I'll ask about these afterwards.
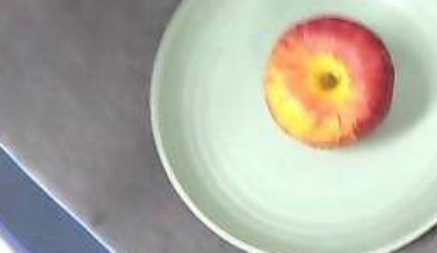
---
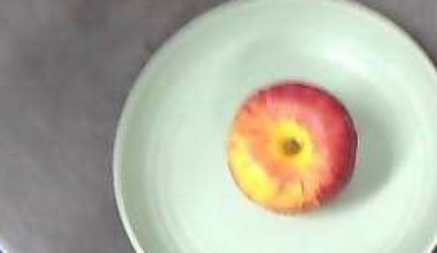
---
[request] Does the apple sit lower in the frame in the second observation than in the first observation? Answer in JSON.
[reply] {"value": "yes"}
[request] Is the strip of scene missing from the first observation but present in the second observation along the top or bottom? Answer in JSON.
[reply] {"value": "top"}
